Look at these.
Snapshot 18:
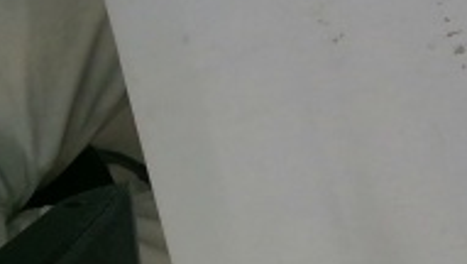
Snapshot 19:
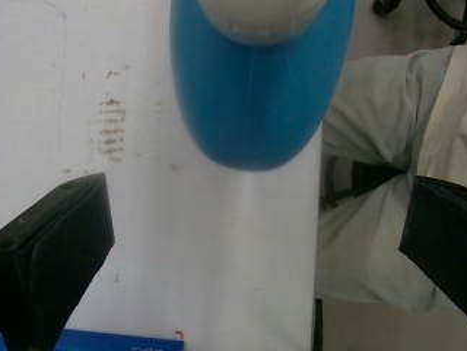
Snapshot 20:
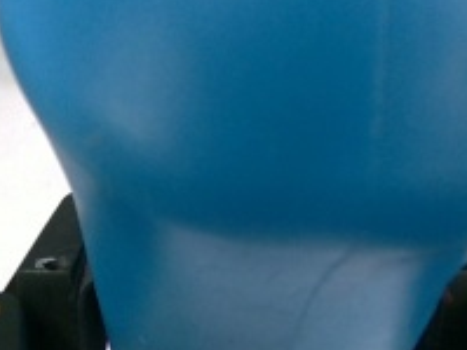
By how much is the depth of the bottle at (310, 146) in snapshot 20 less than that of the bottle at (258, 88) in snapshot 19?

4.3 centimetres

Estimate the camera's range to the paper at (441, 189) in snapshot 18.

About 26.6 centimetres

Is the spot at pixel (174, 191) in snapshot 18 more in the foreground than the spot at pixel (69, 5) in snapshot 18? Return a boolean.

True

